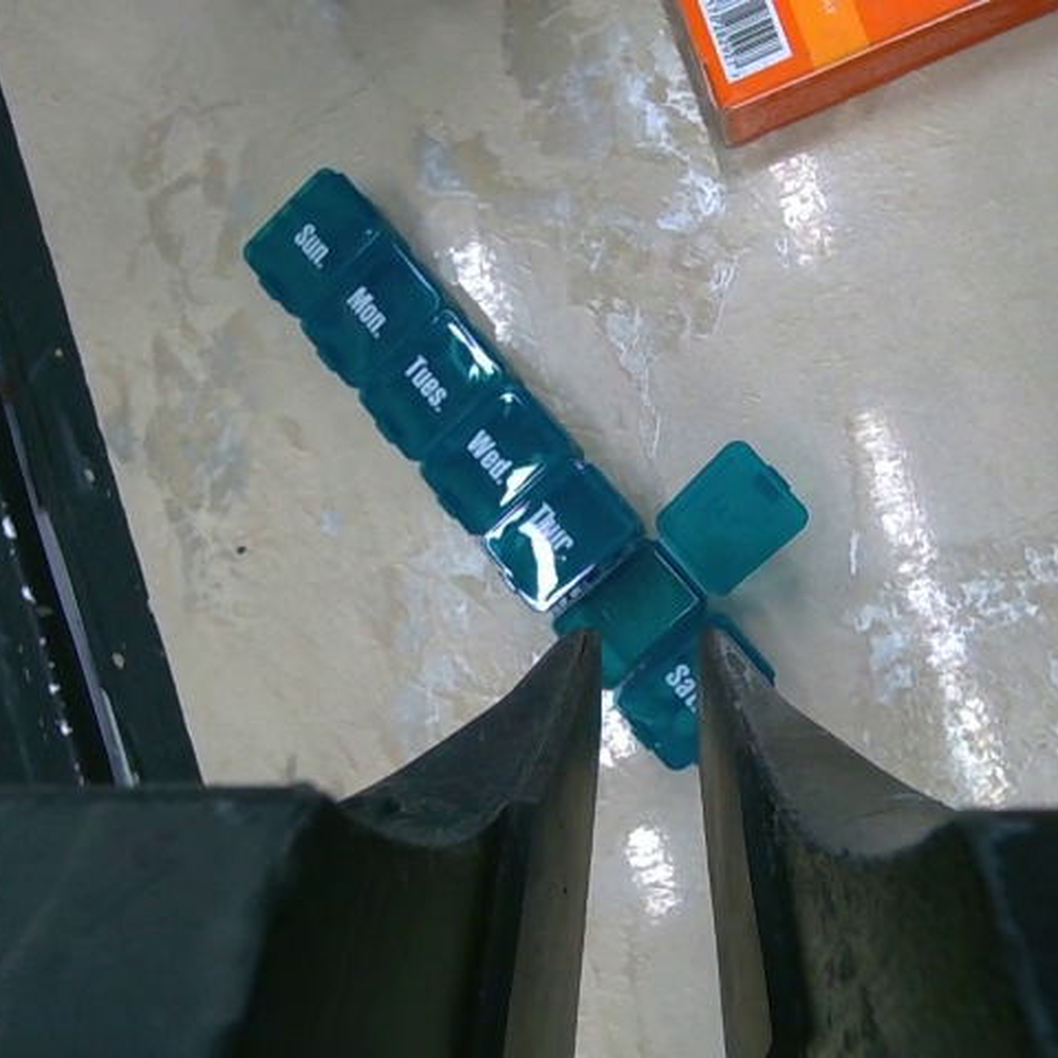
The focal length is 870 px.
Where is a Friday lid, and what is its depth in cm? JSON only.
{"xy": [730, 519], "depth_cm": 22.3}
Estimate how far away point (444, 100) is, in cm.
27.0
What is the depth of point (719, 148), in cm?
25.6
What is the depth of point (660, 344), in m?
0.26
